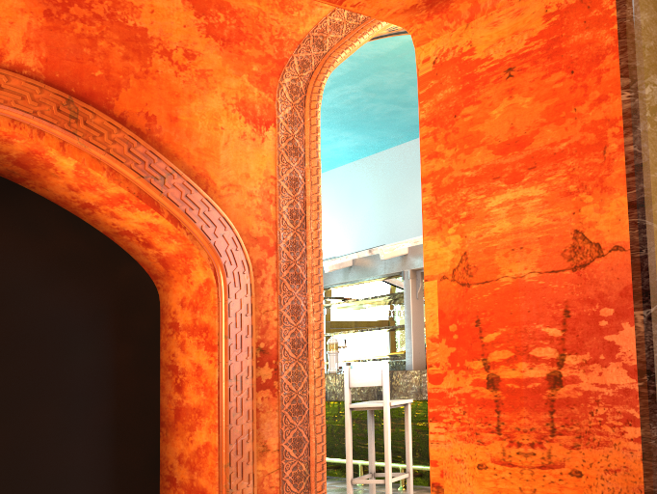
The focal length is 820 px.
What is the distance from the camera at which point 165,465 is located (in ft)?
18.5

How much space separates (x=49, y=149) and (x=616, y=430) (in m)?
3.49

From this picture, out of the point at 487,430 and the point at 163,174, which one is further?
the point at 163,174

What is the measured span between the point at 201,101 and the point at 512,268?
2.91 m

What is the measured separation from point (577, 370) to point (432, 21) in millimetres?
1575

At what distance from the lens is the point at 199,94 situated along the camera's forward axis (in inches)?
208

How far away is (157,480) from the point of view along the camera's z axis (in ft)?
18.7

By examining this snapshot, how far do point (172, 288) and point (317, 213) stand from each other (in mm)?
1025

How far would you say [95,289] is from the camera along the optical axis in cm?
566

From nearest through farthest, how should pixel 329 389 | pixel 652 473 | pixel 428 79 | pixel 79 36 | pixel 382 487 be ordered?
pixel 652 473, pixel 428 79, pixel 79 36, pixel 382 487, pixel 329 389

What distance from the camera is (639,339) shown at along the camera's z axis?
2413mm

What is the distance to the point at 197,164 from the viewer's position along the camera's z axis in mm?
5230

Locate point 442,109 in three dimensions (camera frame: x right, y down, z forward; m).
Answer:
(0.45, -0.55, 3.32)

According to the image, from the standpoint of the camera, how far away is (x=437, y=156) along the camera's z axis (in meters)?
3.33

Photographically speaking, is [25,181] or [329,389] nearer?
[25,181]

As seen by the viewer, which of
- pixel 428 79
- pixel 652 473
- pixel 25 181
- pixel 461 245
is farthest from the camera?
pixel 25 181

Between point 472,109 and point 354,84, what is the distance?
6.41 m

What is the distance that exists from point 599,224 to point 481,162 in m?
0.65

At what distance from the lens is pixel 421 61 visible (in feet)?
11.3

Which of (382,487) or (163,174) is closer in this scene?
(163,174)

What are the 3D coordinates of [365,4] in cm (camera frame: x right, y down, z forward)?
(14, -94, 328)

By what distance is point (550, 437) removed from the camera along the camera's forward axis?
8.88 ft

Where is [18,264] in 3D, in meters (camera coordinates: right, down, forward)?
(-1.76, 0.11, 5.46)
